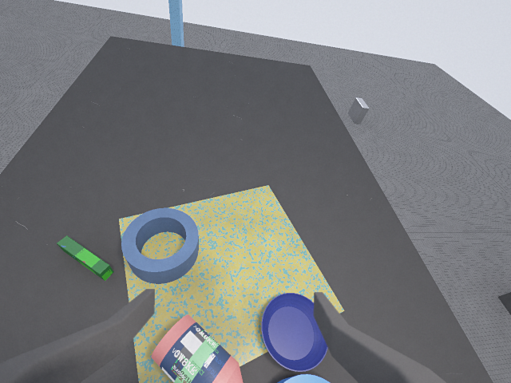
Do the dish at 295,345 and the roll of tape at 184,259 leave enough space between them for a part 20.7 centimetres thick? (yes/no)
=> no
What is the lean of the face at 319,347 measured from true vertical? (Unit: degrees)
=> about 35°
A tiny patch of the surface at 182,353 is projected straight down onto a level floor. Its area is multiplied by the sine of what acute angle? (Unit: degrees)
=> about 77°
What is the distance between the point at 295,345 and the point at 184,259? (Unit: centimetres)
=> about 21.0 centimetres
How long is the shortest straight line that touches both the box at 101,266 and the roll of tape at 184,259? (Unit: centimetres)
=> about 2.3 centimetres
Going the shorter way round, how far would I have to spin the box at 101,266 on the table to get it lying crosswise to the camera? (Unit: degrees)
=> about 28°
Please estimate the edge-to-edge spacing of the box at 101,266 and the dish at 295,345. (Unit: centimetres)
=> about 24.3 centimetres
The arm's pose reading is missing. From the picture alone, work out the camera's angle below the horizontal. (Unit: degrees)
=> about 48°
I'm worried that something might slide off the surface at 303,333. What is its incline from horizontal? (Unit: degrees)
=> about 0°
